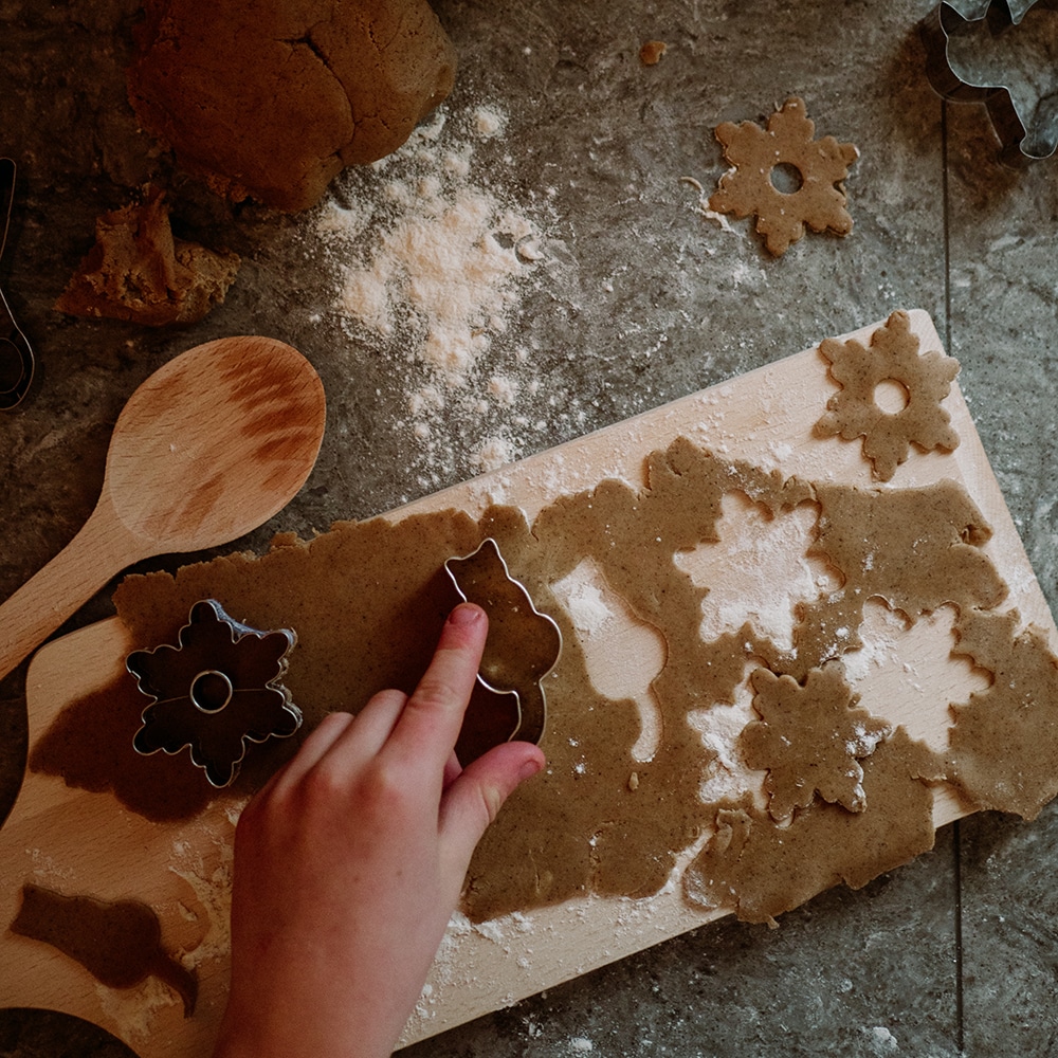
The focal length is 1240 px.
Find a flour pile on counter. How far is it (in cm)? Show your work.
Location: (439, 284)
Edge pixels: (414, 134), (477, 468)
Size in the image = sqrt((477 - 414)^2 + (468 - 134)^2) = 340 px
Real size: about 14.2 cm
Distance = focal length * real size / size in the image = 1240 * 14.2 / 340 = 51.8 cm
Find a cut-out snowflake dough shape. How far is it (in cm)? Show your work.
Location: (897, 377)
Edge pixels: (872, 334), (906, 459)
Size in the image = sqrt((906 - 872)^2 + (459 - 334)^2) = 130 px
Real size: about 5.3 cm
Distance = focal length * real size / size in the image = 1240 * 5.3 / 130 = 50.6 cm
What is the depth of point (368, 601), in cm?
48.8
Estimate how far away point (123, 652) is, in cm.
48.7
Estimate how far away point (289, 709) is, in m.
0.469
